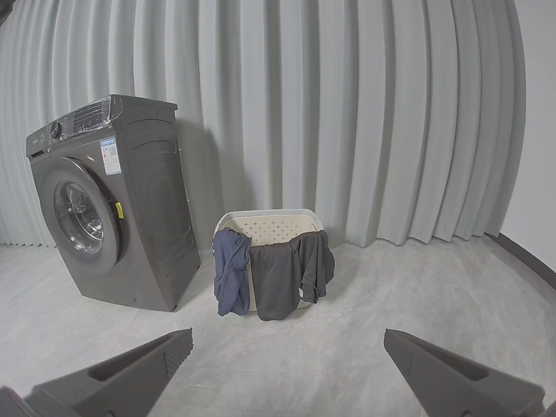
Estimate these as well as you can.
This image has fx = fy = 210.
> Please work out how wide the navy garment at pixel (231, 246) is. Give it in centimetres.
10.0 centimeters
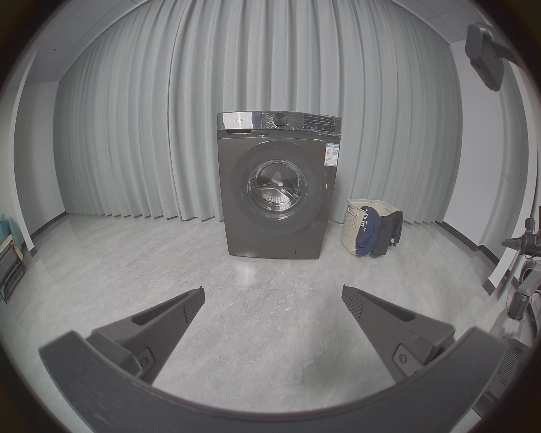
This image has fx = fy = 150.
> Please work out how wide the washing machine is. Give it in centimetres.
58.7 centimeters
